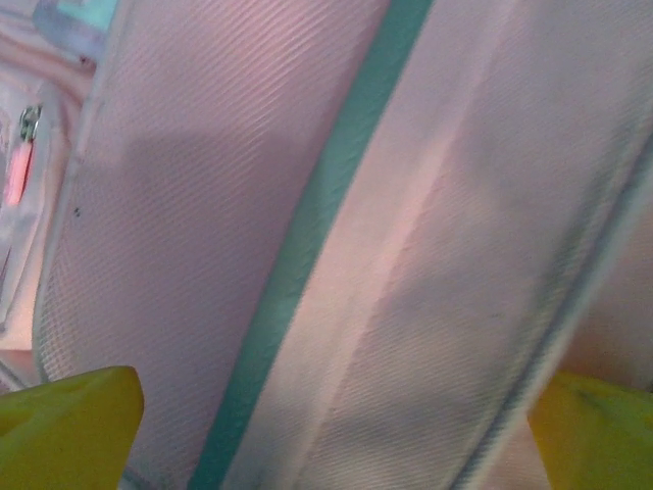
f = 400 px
[INFO] depth at pixel (59, 133): 16 centimeters.
[INFO] pixel (179, 201) z-depth: 11 centimeters.
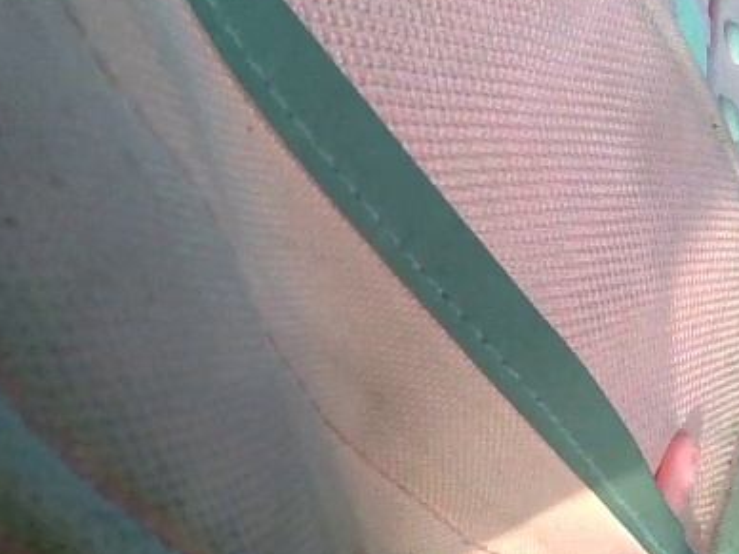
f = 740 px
[INFO] depth at pixel (536, 461): 11 centimeters.
[INFO] pixel (724, 269) z-depth: 17 centimeters.
